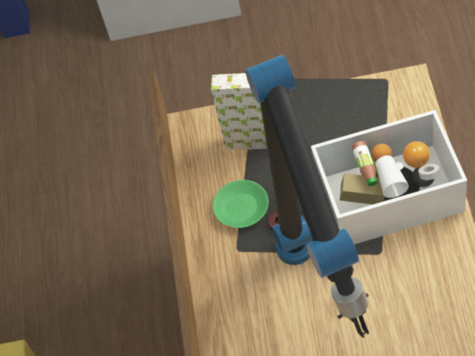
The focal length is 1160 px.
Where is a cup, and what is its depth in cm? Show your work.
Pixel: (390, 177)
Endpoints: (380, 158), (398, 195)
Size in the image = sqrt((398 - 380)^2 + (195 - 158)^2) = 41 px
Physical size: about 12.0 cm
Depth = focal length * physical size / size in the image = 1160 * 12.0 / 41 = 339.5 cm
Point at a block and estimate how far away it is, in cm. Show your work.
Pixel: (360, 190)
Endpoints: (341, 186), (382, 191)
Size in the image = sqrt((382 - 341)^2 + (191 - 186)^2) = 41 px
Physical size: about 12.0 cm
Depth = focal length * physical size / size in the image = 1160 * 12.0 / 41 = 339.5 cm
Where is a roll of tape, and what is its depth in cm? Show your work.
Pixel: (429, 171)
Endpoints: (420, 173), (438, 170)
Size in the image = sqrt((438 - 420)^2 + (173 - 170)^2) = 18 px
Physical size: about 5.5 cm
Depth = focal length * physical size / size in the image = 1160 * 5.5 / 18 = 354.4 cm
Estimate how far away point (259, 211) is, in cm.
347.1
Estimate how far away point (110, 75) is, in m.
5.001
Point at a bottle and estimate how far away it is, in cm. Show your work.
Pixel: (364, 162)
Endpoints: (357, 142), (373, 185)
Size in the image = sqrt((373 - 357)^2 + (185 - 142)^2) = 46 px
Physical size: about 13.6 cm
Depth = focal length * physical size / size in the image = 1160 * 13.6 / 46 = 343.0 cm
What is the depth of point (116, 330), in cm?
432.1
